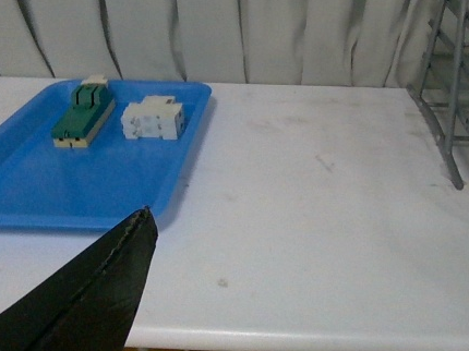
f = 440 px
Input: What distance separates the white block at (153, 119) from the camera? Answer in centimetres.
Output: around 59.4 centimetres
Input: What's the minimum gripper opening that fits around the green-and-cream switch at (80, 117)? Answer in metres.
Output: around 0.056 metres
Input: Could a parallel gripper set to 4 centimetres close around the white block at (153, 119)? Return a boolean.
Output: false
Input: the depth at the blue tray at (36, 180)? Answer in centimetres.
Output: around 52.8 centimetres
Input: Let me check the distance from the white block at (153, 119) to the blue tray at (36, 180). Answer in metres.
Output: around 0.159 metres
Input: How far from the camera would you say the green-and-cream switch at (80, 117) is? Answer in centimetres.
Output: around 60.1 centimetres
